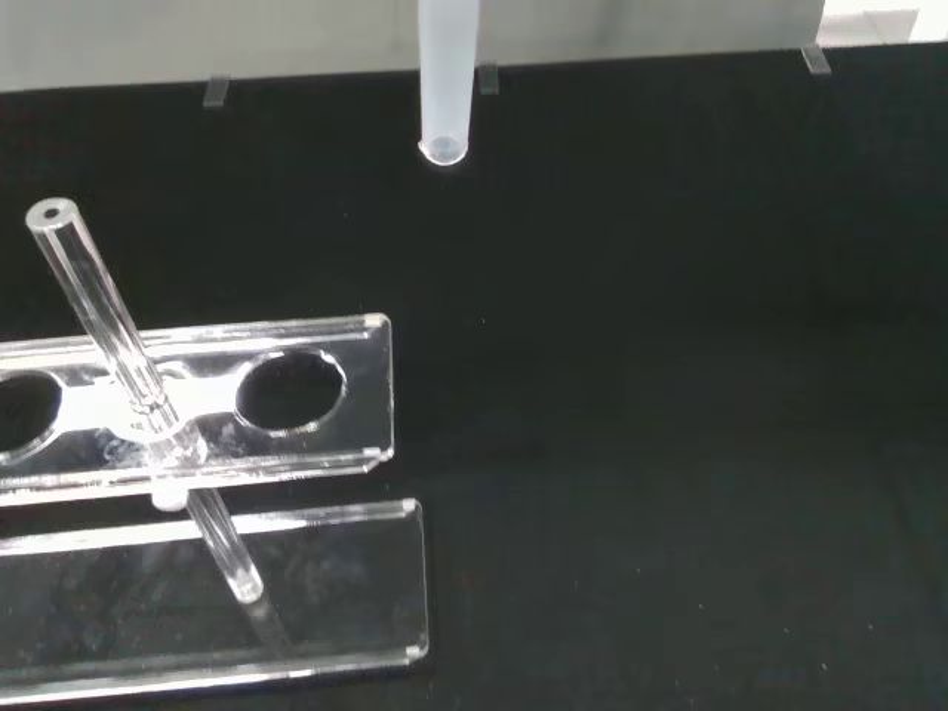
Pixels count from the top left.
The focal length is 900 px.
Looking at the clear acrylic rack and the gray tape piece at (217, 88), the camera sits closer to the clear acrylic rack.
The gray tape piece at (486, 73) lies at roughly 83.7 centimetres from the camera.
